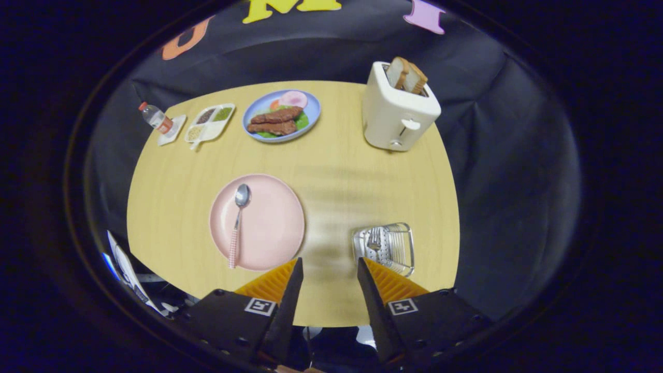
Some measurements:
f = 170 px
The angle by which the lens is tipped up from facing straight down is 18 degrees.
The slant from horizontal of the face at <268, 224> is 0 degrees.
